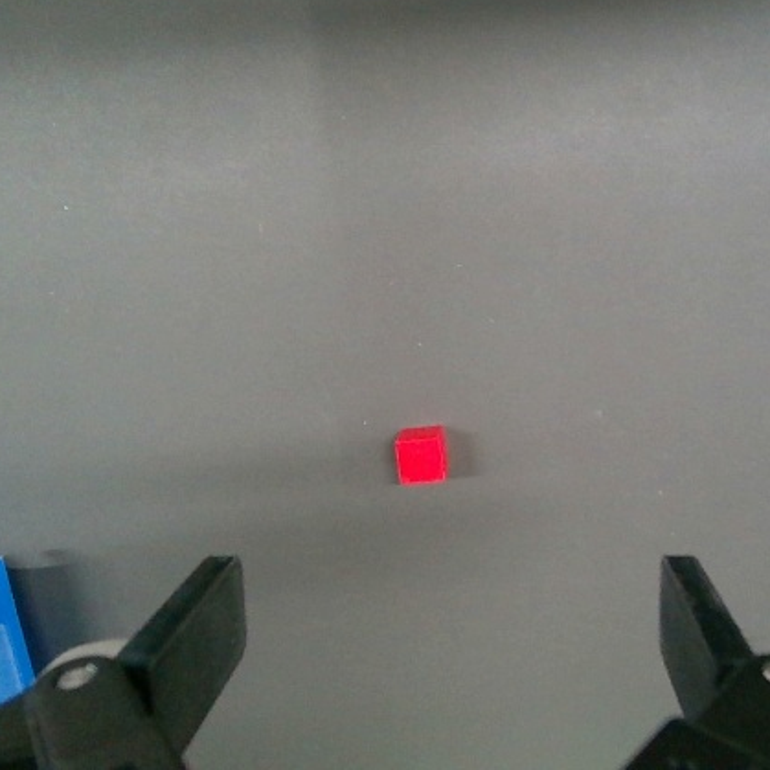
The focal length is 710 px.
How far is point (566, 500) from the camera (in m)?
0.591
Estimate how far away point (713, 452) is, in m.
0.585
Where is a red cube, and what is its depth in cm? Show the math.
Pixel: (419, 447)
Opposite edges: (395, 457), (447, 452)
Apparent span = sqrt((447 - 395)**2 + (457 - 452)**2) = 52 px
True span ~ 4.0 cm
Distance from the camera = focal length * true span / apparent span = 710 * 4.0 / 52 = 54.6 cm
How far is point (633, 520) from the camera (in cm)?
59.3
